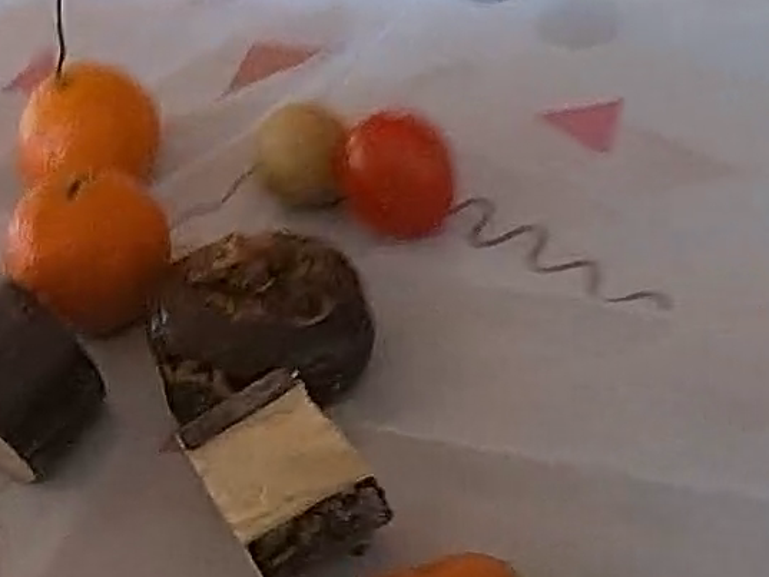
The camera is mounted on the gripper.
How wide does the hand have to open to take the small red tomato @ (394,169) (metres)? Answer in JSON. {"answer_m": 0.03}
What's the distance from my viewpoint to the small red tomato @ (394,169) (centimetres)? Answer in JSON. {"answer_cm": 19}
